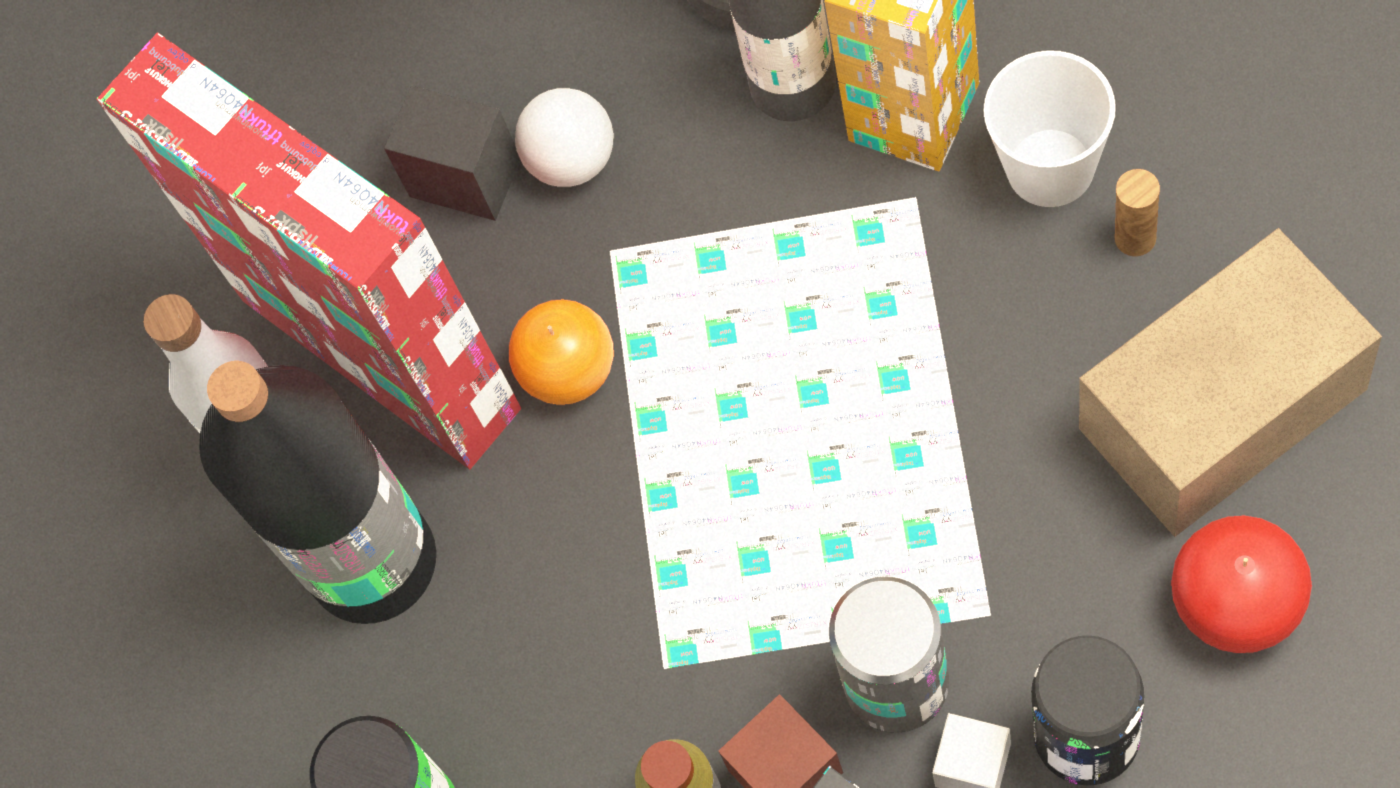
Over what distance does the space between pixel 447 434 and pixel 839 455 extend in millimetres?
255

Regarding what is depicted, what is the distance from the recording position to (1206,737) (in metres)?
1.641

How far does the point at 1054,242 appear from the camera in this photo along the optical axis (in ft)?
5.823

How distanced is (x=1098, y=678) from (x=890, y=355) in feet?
1.010

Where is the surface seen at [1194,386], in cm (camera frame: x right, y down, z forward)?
(30.2, -0.5, 162.9)

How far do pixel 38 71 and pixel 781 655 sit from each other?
70.2 cm

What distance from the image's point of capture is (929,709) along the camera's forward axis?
164.1 centimetres

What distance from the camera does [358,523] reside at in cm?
159.7

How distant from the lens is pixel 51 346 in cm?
184.4

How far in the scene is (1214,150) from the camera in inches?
70.25

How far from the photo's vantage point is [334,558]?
5.305 ft

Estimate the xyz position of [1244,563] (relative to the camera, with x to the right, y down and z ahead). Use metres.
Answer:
(0.324, 0.101, 1.592)

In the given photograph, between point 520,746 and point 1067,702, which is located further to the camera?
point 520,746

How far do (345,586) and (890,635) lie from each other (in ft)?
1.142

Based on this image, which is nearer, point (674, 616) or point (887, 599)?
point (887, 599)

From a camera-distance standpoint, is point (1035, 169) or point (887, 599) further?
point (1035, 169)

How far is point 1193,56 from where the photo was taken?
181.2 centimetres
